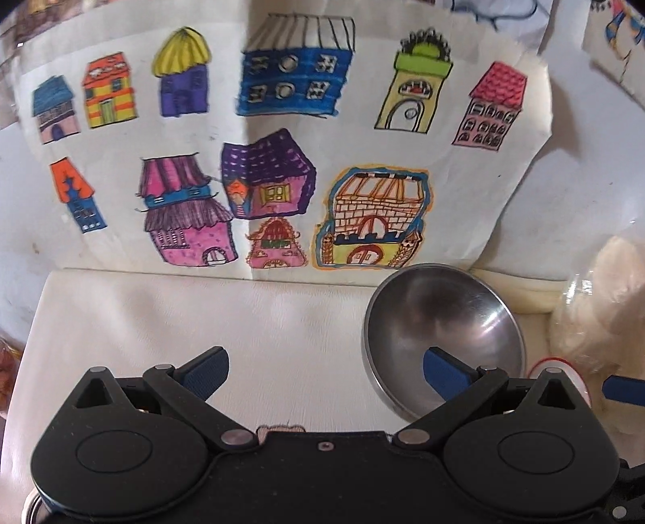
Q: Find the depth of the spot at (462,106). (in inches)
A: About 5.6in
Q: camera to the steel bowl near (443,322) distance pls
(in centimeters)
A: About 21.0cm
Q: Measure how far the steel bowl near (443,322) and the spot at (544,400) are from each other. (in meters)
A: About 0.144m
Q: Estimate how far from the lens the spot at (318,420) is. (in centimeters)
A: About 19.6cm
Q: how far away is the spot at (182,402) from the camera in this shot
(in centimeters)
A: About 7.3cm
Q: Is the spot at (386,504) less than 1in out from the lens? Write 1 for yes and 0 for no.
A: 0
